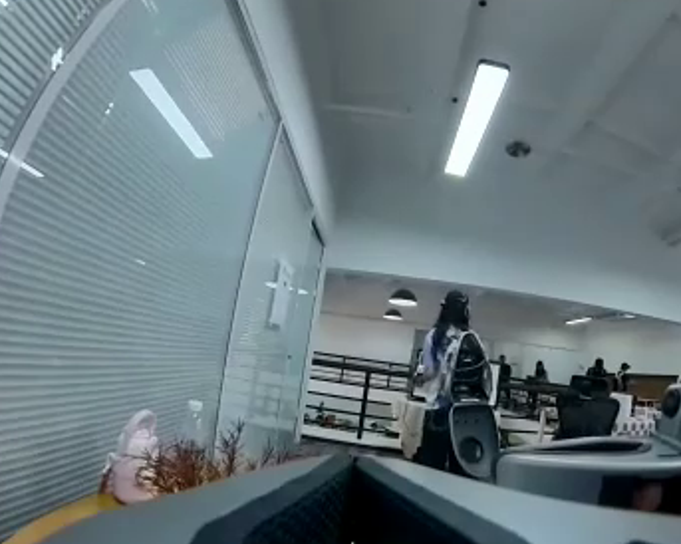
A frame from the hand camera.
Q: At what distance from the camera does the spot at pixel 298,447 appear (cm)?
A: The depth is 294.9 centimeters.
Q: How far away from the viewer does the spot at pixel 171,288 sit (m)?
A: The depth is 0.919 meters.
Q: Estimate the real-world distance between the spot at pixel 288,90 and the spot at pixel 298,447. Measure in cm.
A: Just about 328.6 centimeters.
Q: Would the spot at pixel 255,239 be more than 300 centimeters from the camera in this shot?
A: No.
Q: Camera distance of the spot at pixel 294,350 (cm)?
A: Its depth is about 264.3 centimeters.
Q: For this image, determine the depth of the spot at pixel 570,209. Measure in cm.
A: About 358.2 centimeters.
